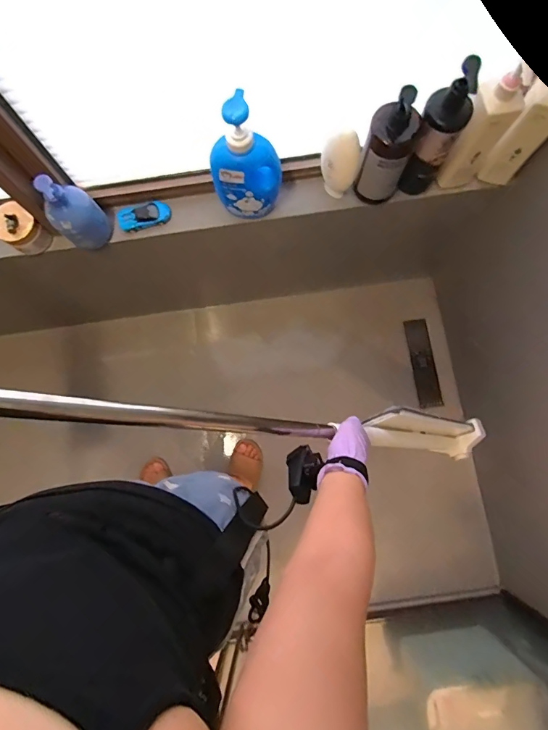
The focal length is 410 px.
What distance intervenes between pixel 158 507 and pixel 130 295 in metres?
0.925

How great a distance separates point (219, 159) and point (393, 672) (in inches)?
50.07

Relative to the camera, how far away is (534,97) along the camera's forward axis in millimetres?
687

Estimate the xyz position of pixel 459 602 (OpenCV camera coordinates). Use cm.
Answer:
(55.7, 71.7, 121.9)

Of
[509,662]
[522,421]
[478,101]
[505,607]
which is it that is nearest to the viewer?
[478,101]

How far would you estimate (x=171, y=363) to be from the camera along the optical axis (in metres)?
1.889

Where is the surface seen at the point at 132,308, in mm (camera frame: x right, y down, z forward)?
(-447, -179, 1277)

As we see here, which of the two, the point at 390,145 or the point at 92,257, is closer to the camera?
the point at 390,145

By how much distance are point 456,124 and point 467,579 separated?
4.000ft

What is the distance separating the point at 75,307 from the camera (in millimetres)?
1209

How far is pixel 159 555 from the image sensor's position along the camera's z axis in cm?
34.8

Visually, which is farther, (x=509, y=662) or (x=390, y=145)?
(x=509, y=662)

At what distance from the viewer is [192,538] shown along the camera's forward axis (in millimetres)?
391

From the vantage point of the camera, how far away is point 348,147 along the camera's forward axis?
2.542ft

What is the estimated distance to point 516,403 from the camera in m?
1.300

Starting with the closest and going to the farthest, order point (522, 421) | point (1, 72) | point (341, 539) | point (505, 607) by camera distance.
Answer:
point (341, 539) < point (1, 72) < point (505, 607) < point (522, 421)

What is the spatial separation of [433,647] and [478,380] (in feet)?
2.650

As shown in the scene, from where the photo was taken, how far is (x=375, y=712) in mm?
1008

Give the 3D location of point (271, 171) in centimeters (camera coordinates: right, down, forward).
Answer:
(-0.5, -36.5, 76.5)

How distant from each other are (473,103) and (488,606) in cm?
128.9

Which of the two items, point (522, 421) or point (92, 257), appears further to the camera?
point (522, 421)

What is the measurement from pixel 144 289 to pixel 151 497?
89.2 cm

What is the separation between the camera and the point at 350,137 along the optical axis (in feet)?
2.479
